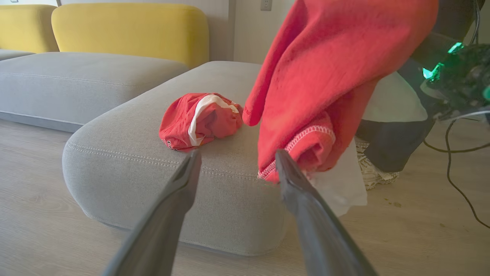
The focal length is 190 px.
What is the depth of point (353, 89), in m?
0.13
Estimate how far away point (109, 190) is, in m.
0.41
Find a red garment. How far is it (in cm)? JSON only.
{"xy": [203, 116], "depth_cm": 33.3}
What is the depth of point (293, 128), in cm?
15.0
